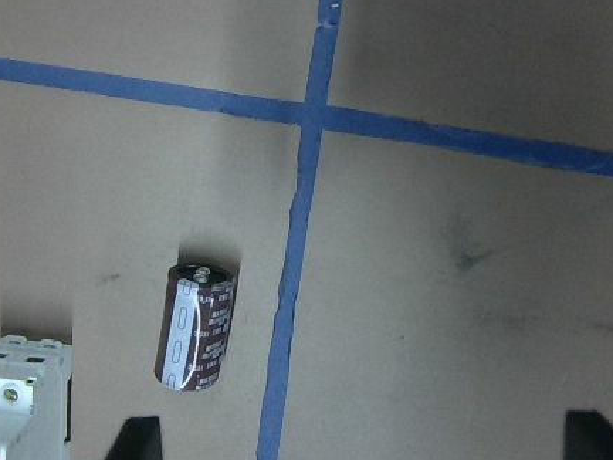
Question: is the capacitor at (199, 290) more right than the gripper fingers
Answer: no

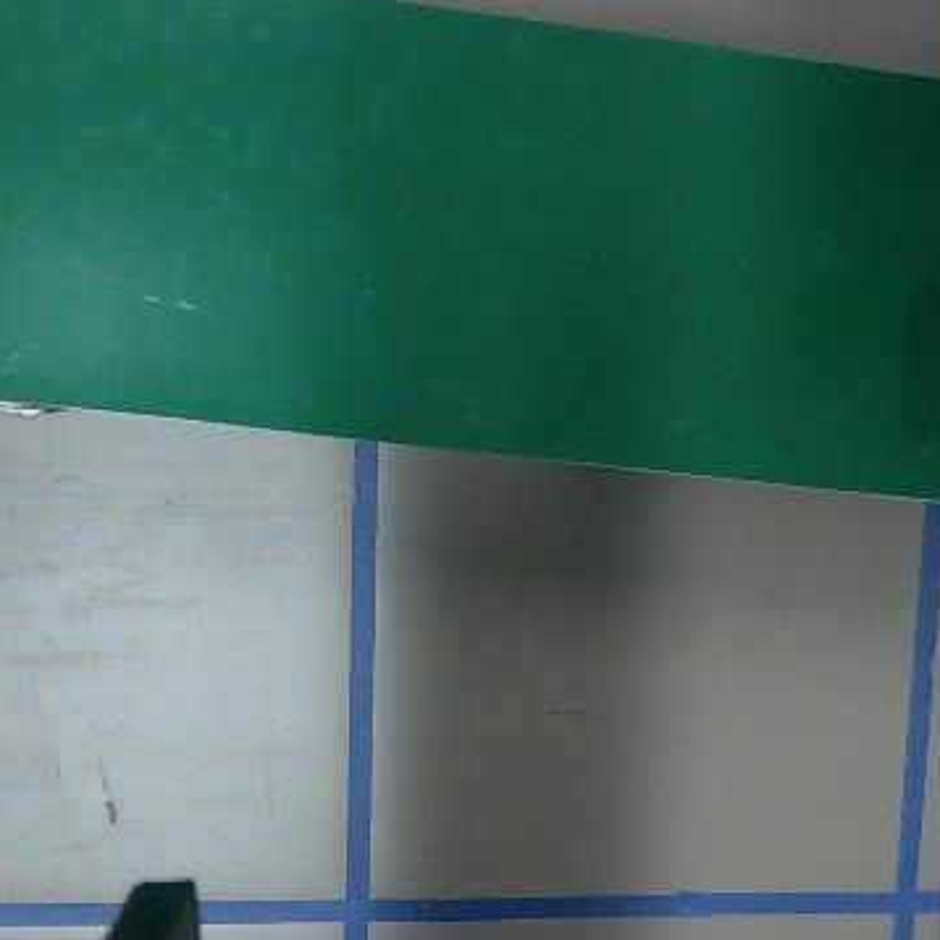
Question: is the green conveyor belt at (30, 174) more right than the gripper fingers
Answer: no

